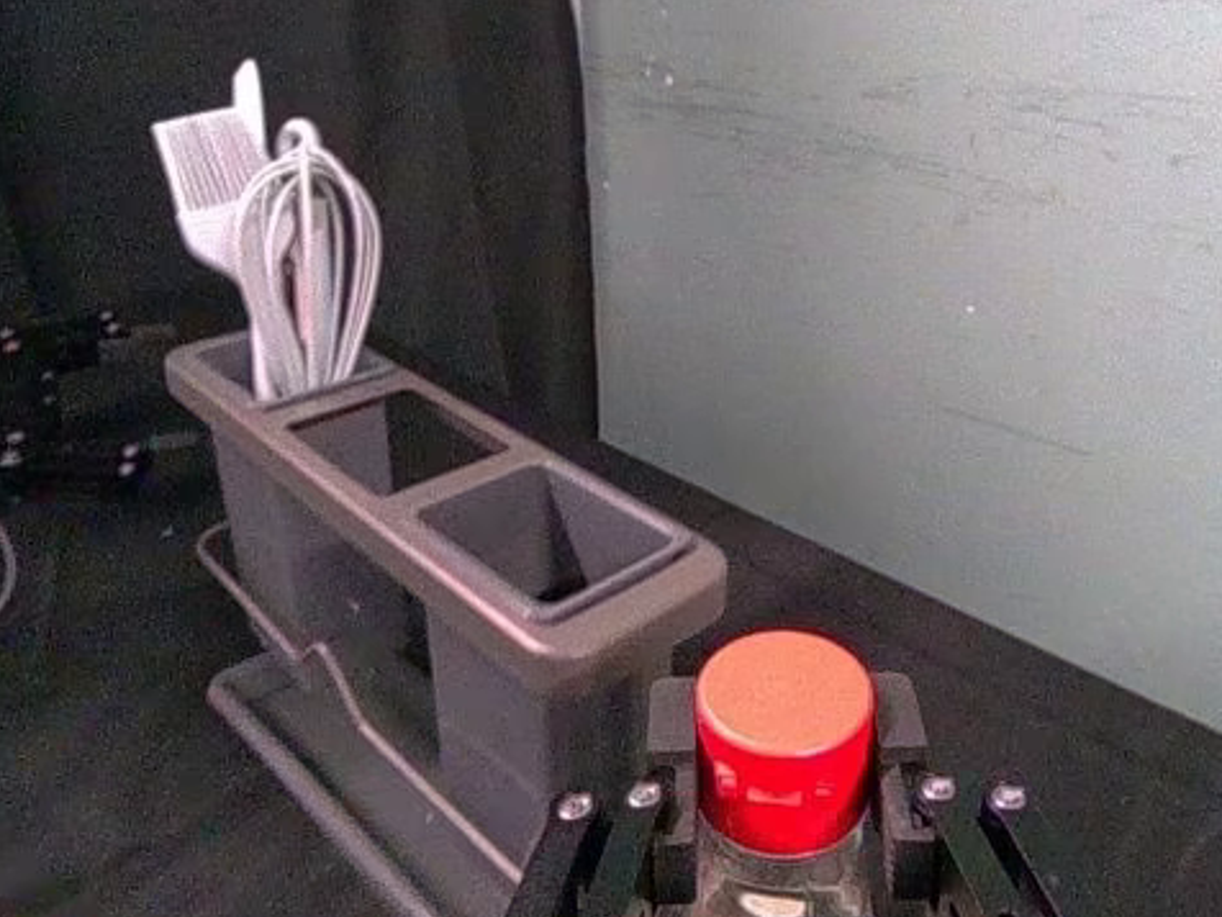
Tell me the width of the cap in the real world.
2.5 cm
what depth is the cap at
13.7 cm
